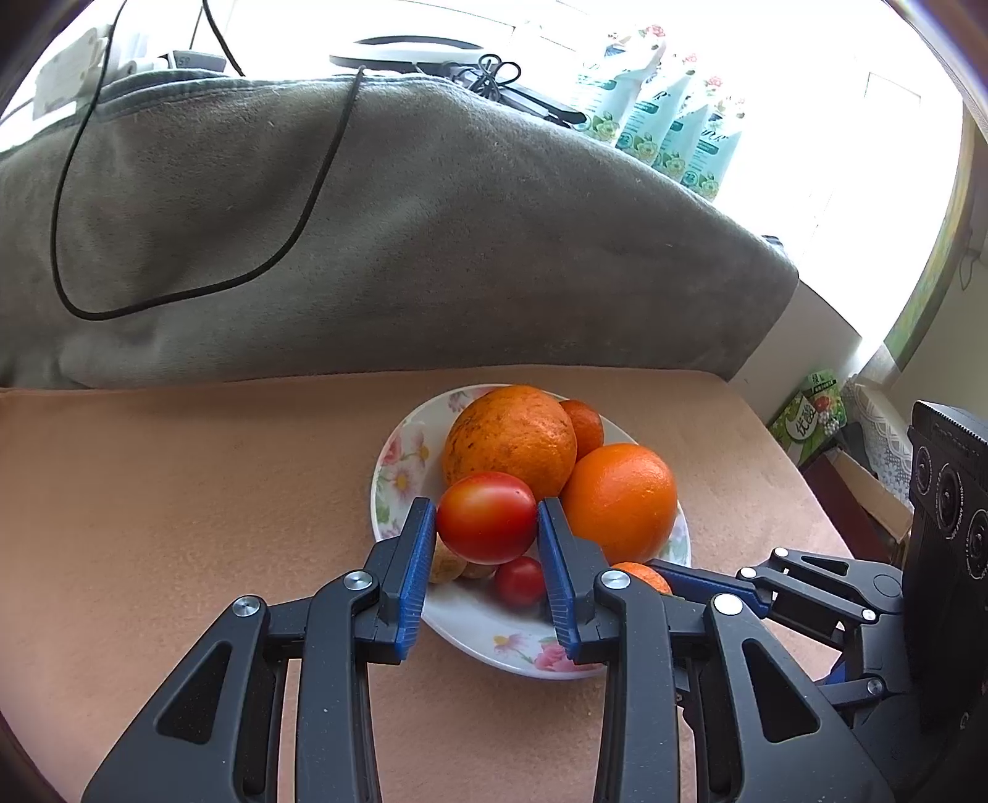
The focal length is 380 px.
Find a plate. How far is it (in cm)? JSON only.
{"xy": [394, 458], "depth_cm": 18.4}
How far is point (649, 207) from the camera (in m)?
0.215
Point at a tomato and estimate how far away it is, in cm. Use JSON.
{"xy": [486, 517], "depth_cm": 11.1}
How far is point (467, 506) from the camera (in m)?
0.112
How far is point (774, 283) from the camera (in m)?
0.317
